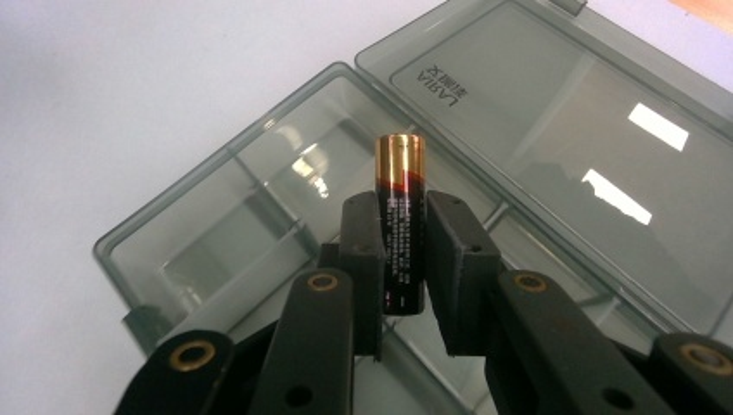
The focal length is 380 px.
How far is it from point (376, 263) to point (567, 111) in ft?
0.584

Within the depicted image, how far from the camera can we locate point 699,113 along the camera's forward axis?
0.646 feet

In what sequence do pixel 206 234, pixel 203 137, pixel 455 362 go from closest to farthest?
pixel 455 362 → pixel 206 234 → pixel 203 137

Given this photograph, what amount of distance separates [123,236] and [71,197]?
83 mm

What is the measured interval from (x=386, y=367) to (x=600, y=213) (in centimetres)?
12.5

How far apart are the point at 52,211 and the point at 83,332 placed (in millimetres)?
69

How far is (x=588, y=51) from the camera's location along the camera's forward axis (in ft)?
0.704

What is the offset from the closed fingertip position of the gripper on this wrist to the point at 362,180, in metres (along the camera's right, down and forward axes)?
(-0.011, -0.020, 0.080)

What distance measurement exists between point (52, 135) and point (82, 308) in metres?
0.105

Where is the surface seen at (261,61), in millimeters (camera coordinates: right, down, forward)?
(-62, -87, 224)

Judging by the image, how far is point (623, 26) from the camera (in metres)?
0.218

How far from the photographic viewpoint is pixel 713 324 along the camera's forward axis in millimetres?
161

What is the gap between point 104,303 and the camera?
0.177 meters

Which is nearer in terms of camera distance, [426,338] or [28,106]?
[426,338]

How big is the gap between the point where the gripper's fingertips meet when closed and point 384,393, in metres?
0.084

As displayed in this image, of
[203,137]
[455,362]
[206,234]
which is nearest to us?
[455,362]

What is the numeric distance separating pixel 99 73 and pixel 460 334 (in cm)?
25.9

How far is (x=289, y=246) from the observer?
146mm

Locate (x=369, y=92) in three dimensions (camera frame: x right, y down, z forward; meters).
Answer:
(0.002, -0.054, 0.177)

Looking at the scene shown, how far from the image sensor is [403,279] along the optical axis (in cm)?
9.1

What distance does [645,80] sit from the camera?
0.206 metres

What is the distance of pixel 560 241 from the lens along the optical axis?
0.467ft

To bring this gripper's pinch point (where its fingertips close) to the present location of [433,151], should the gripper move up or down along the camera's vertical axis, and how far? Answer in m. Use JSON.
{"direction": "up", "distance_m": 0.031}

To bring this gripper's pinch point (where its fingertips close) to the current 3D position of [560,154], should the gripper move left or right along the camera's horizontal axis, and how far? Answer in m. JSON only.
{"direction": "right", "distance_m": 0.092}

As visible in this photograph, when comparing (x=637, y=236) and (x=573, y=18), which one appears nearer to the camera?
(x=637, y=236)

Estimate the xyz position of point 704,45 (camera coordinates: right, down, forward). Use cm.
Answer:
(19.2, -9.1, 21.2)

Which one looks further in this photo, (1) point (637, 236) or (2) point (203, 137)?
(2) point (203, 137)
